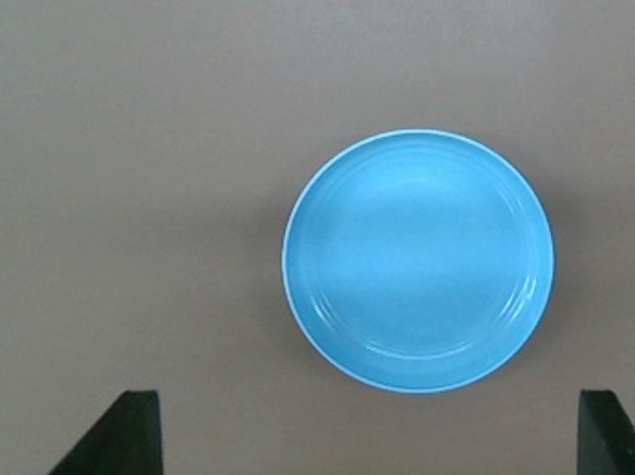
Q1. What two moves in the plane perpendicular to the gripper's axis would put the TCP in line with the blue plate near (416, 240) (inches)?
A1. Go 0.4 inches to the right and 1.9 inches down.

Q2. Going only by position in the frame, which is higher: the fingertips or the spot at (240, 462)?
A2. The fingertips are higher in the frame.

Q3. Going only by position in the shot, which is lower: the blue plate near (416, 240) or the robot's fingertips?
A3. The robot's fingertips are lower in the shot.

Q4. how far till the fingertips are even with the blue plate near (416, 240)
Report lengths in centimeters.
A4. 36.6 centimeters.

